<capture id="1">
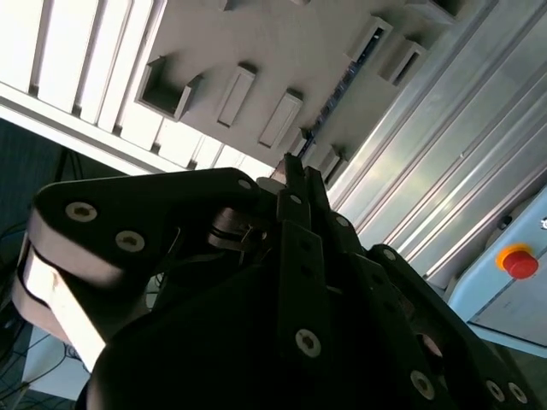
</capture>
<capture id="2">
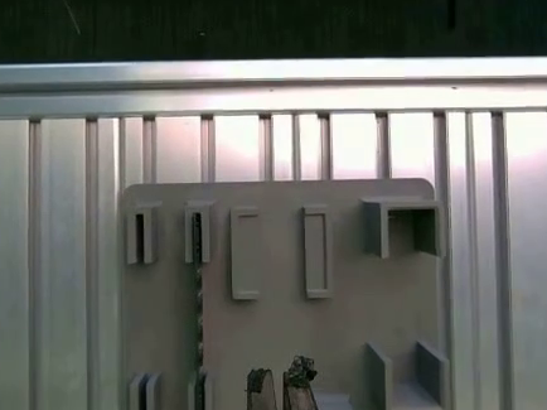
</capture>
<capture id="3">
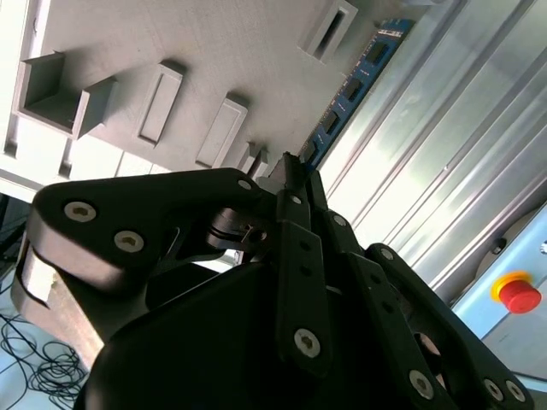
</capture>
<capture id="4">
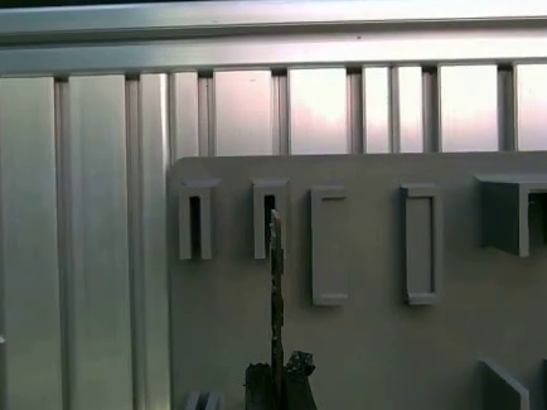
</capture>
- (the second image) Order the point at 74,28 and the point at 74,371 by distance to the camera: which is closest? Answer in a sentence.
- Depth-wise, of the point at 74,28 and the point at 74,371, the nearer is the point at 74,371.
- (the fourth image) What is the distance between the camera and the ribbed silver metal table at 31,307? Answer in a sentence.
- In camera coordinates, the ribbed silver metal table at 31,307 has a depth of 27.0 cm.
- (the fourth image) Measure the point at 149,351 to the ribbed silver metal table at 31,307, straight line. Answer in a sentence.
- Measured point to point, the point at 149,351 and the ribbed silver metal table at 31,307 are 7.0 cm apart.
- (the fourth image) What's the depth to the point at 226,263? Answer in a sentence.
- The distance between the camera and the point at 226,263 comes out to 26.5 cm.
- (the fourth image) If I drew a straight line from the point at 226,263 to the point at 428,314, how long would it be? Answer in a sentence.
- Measured point to point, the point at 226,263 and the point at 428,314 are 10.9 cm apart.
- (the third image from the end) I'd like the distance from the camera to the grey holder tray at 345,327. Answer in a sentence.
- The range from the camera to the grey holder tray at 345,327 is 33.8 cm.
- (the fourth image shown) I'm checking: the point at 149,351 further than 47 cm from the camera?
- No.
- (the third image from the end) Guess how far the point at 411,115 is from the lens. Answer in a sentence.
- Measured from the camera, the point at 411,115 is 34.5 cm away.
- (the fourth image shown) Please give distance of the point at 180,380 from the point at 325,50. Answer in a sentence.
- Taking depth into account, the point at 180,380 and the point at 325,50 are 19.3 cm apart.
